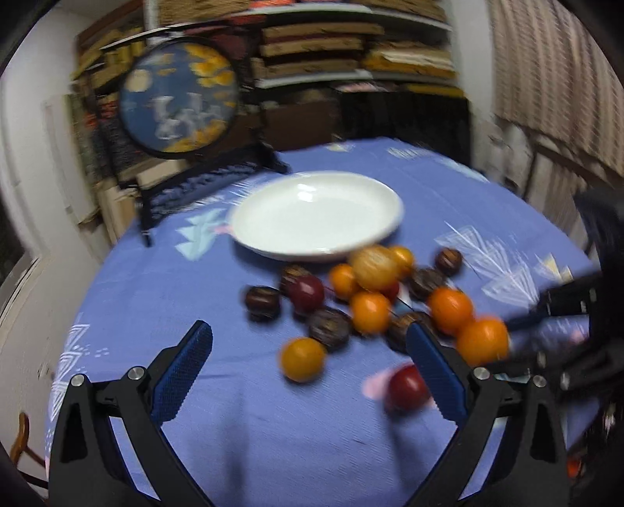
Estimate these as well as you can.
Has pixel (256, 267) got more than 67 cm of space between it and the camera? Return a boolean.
False
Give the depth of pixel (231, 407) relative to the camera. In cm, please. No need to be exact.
16 cm or so.
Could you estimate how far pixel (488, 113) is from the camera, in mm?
Estimated at 1024 mm.
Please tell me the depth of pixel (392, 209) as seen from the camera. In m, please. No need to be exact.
That's 0.33 m.
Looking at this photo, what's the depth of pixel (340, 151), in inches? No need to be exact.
Estimated at 27 in.
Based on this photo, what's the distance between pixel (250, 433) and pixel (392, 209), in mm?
Straight line: 322 mm.
